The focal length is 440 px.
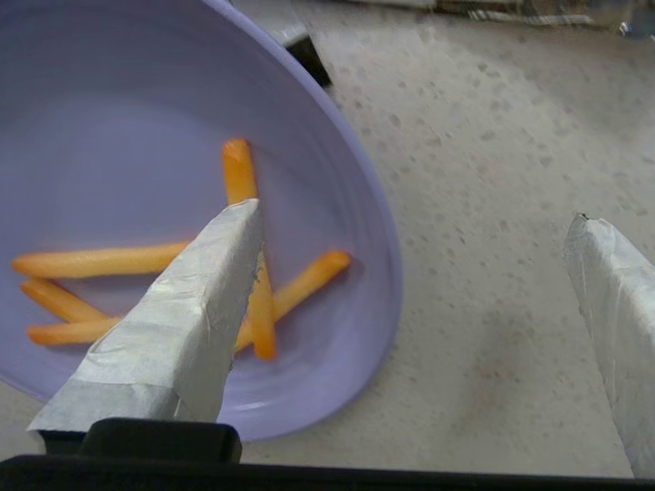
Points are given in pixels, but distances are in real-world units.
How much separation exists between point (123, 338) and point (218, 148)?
0.106 metres

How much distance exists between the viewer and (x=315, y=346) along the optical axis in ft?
0.671

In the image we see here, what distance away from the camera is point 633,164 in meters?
0.146

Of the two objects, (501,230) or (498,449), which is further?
(498,449)

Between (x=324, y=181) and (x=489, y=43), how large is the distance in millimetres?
75

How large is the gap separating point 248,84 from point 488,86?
0.274 feet

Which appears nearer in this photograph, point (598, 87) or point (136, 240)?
point (598, 87)

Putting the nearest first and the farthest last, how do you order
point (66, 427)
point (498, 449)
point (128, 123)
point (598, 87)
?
point (66, 427) → point (598, 87) → point (128, 123) → point (498, 449)

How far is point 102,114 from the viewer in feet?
0.576

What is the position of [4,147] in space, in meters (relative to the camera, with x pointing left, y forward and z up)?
(0.128, 0.187, 0.039)

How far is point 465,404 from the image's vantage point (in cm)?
21.2

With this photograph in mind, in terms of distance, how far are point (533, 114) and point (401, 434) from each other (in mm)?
171

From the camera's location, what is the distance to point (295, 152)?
16.8 centimetres

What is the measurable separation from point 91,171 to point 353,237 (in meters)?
0.110

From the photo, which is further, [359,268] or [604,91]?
[359,268]

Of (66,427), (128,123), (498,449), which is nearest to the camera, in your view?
(66,427)

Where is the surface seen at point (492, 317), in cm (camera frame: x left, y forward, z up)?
(-7.2, 18.5, -3.1)

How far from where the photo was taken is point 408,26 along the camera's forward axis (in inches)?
5.53

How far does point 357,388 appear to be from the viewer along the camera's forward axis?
0.200 m

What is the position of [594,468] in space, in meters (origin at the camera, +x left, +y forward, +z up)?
(-0.143, 0.219, -0.120)

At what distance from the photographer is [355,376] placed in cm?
20.0

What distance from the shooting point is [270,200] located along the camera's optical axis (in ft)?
0.590

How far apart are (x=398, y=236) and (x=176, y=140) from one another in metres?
0.094
